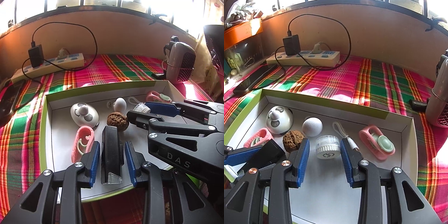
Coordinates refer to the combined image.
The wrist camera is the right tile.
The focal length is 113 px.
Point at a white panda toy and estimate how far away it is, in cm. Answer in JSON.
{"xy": [279, 122], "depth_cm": 14.7}
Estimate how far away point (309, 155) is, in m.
0.131
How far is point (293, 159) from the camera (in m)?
0.083
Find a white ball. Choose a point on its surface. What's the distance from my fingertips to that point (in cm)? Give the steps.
Where the fingertips would meet: pixel (324, 144), depth ≈ 12.9 cm
White ball: pixel (312, 127), depth ≈ 13.3 cm
Forward = object depth - fingertip depth = 13.3 - 12.9 = 0.4 cm
Right of the fingertips ≈ -1.5 cm
Down from the fingertips ≈ -2.0 cm
Total distance = sqrt(forward^2 + right^2 + down^2) = sqrt(0.4^2 + (-1.5)^2 + (-2.0)^2) = 2.5 cm
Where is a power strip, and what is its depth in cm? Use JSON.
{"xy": [321, 61], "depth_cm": 28.3}
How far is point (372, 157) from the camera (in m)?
0.121
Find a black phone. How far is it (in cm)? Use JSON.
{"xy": [255, 81], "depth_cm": 25.5}
